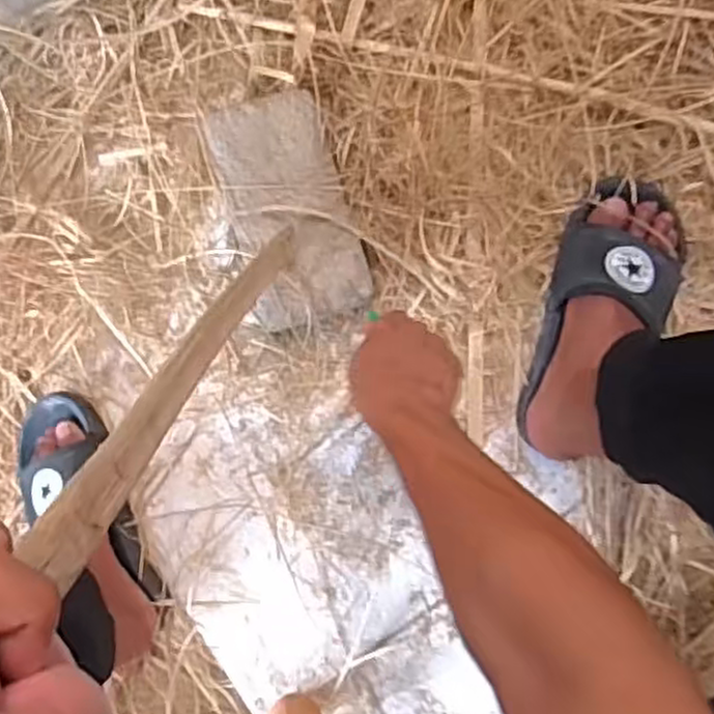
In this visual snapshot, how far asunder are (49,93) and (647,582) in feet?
2.42

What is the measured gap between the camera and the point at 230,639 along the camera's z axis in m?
0.74

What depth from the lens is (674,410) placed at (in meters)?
0.51

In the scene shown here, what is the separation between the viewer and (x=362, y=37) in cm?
74.6

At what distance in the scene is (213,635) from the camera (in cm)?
74.0

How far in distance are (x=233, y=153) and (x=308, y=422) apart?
264mm

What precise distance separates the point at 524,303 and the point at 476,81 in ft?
0.70

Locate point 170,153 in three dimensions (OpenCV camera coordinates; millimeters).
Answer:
(-191, -205, 760)

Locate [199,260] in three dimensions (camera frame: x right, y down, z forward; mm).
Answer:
(-158, -95, 746)

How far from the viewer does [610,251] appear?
2.313ft

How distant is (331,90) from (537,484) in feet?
1.38

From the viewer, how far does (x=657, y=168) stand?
73.5 centimetres

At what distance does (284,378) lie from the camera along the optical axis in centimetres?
75.1

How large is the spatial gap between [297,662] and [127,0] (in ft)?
2.20

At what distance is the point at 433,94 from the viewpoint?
731mm

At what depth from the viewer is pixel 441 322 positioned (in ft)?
2.44

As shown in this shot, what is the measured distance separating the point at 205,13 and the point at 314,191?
0.22 meters

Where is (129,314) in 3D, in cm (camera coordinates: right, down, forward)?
(-23.2, -4.3, 75.4)
